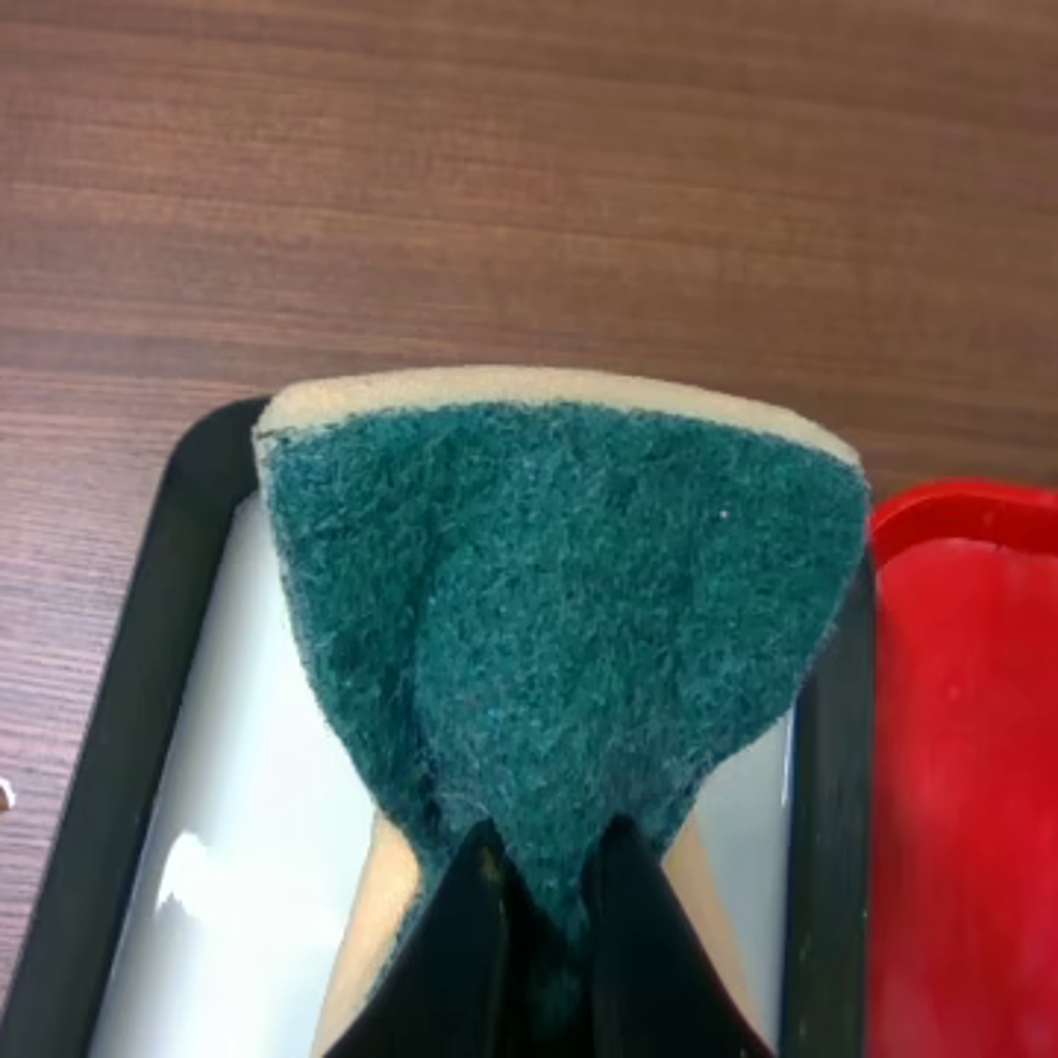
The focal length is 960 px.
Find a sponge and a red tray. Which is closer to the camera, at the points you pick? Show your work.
Sponge: pixel (568, 539), depth ~ 8.6 cm
Red tray: pixel (1044, 950), depth ~ 25.7 cm
Comparison: 8.6 < 25.7
Closer to the camera: sponge
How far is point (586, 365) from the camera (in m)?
0.314
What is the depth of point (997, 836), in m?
0.267
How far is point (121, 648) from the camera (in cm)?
22.9
